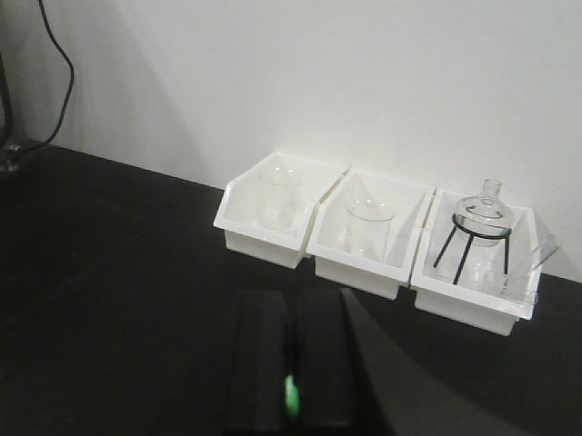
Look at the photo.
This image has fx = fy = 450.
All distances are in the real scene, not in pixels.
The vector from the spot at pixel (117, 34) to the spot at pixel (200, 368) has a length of 98.6 centimetres.
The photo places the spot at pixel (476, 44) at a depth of 69.1 centimetres.
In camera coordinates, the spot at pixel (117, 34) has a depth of 92.9 centimetres.
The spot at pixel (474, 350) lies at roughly 59.8 centimetres from the camera.
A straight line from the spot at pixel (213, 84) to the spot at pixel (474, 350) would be 65.3 centimetres long.
